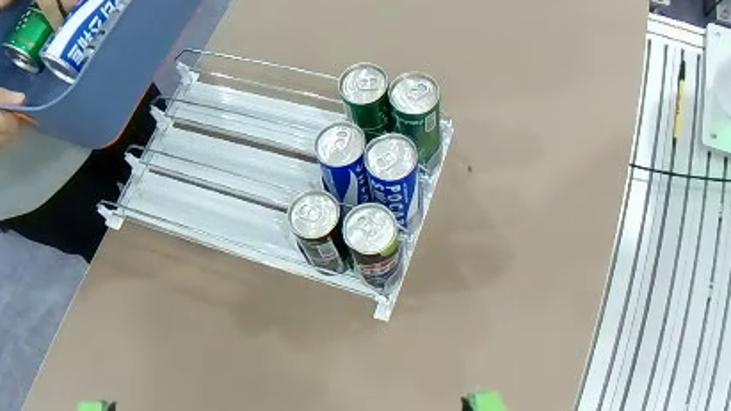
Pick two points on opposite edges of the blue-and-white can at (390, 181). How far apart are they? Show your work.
Real span ~ 4.7 cm
Edges: (370, 183), (418, 180)
Span in pixels = sqrt((418 - 370)**2 + (183 - 180)**2) = 48 px
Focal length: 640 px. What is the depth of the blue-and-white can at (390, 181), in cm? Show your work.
Distance = focal length * real span / span in pixels = 640 * 4.7 / 48 = 62.7 cm
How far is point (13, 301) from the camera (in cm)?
182.2
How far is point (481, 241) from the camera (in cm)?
69.8
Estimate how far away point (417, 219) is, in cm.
70.3
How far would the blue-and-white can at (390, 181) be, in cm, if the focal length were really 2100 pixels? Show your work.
Distance = focal length * real span / span in pixels = 2100 * 4.7 / 48 = 205.6 cm
